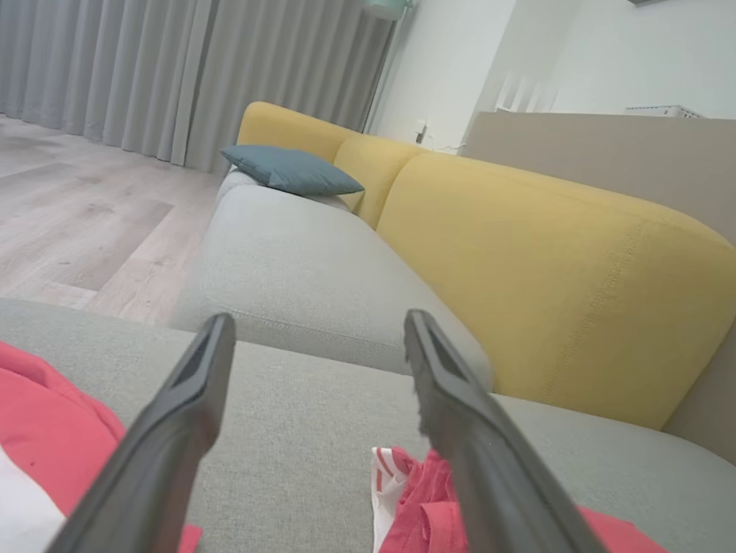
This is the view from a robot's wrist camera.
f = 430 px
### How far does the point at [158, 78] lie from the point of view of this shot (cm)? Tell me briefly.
From the viewpoint of this photo, the point at [158, 78] is 320.0 centimeters away.

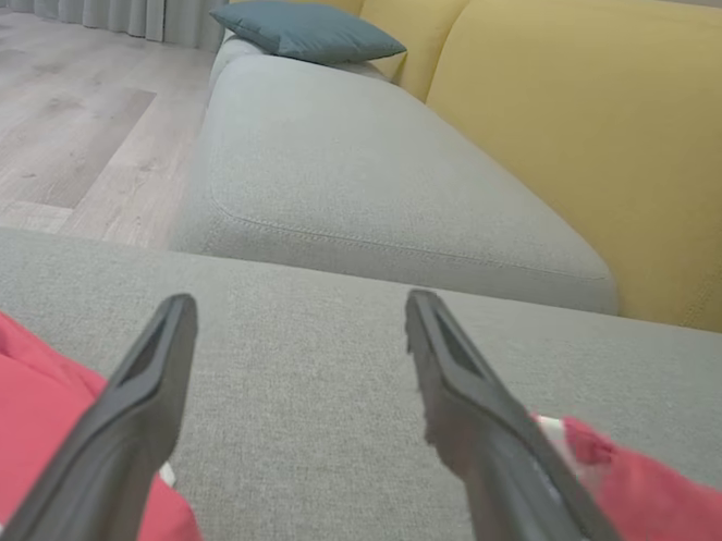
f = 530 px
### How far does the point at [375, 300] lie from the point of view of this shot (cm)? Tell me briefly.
From the viewpoint of this photo, the point at [375, 300] is 41.5 centimeters away.

